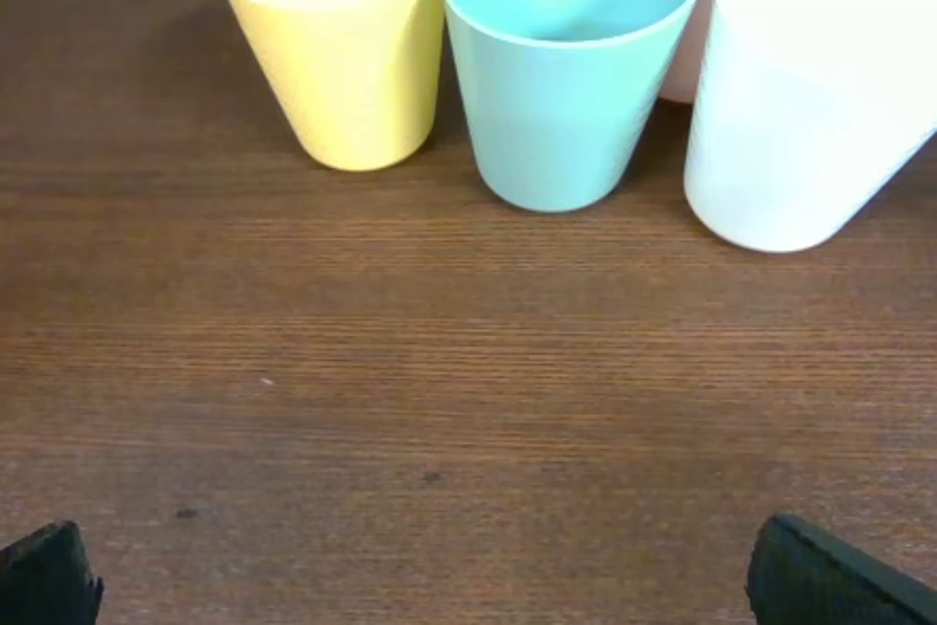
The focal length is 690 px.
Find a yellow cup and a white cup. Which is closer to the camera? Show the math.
Yellow cup: at (345, 52), depth ≈ 22.1 cm
White cup: at (867, 20), depth ≈ 19.5 cm
Compare the depths: 19.5 < 22.1
Closer: white cup
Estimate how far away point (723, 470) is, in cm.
20.6
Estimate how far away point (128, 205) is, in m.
0.281
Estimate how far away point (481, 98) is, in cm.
21.8
